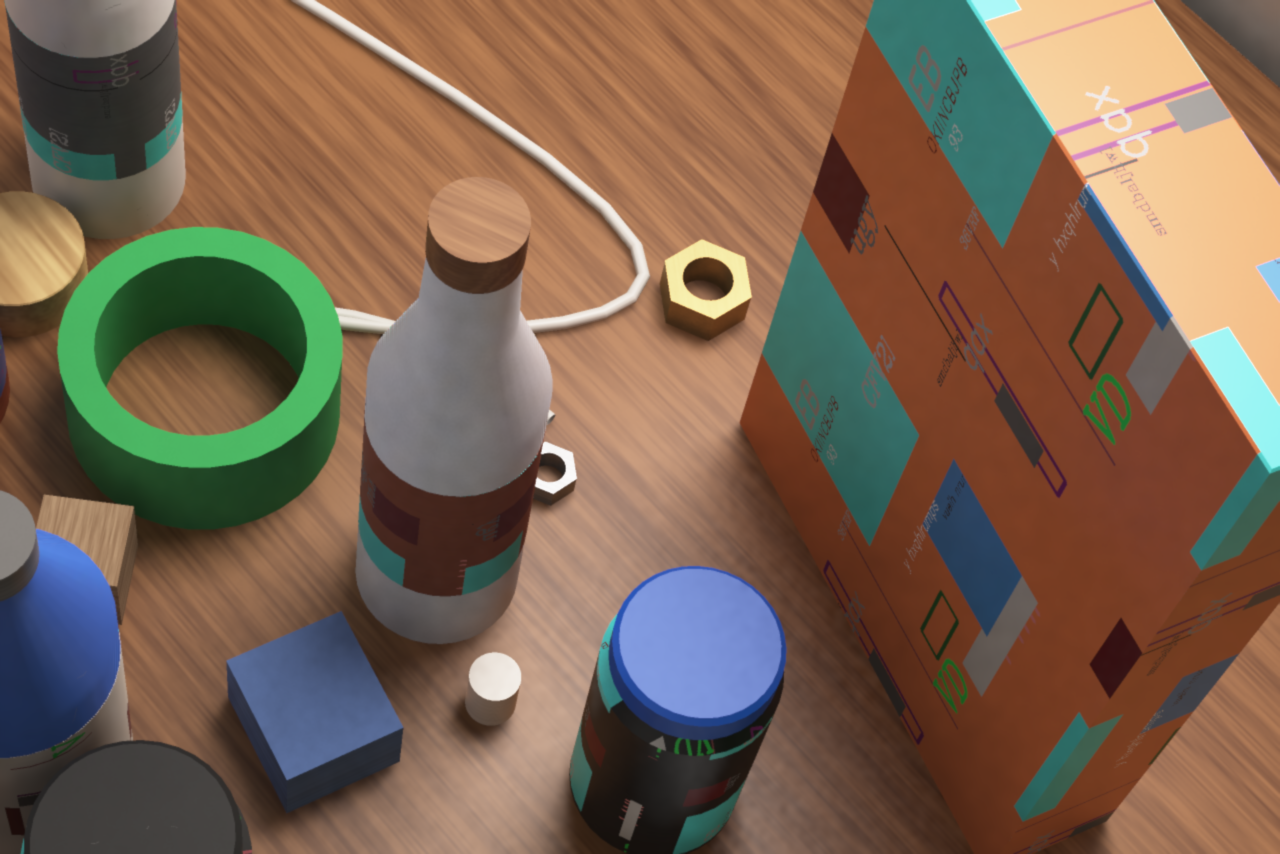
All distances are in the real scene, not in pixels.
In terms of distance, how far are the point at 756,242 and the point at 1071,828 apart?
0.272 meters

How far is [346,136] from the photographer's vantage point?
1.028m

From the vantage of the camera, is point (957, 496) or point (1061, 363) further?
point (957, 496)

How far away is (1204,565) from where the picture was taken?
2.263 feet

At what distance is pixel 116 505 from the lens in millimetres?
899

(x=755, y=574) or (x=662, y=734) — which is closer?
(x=662, y=734)

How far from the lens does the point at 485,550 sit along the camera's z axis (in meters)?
0.865

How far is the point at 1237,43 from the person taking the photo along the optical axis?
3.743ft

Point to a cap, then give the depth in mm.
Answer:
[492,688], 892 mm

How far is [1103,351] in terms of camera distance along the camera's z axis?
0.703 m

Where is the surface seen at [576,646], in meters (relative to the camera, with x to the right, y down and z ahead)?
(-0.023, 0.080, 0.929)

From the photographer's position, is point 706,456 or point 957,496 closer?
point 957,496

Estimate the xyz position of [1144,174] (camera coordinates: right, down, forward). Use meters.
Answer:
(0.136, -0.068, 0.686)

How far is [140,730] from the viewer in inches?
35.14

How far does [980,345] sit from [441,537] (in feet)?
0.646

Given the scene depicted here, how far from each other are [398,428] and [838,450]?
0.581ft

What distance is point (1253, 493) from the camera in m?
0.655

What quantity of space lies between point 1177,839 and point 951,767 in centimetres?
9.2
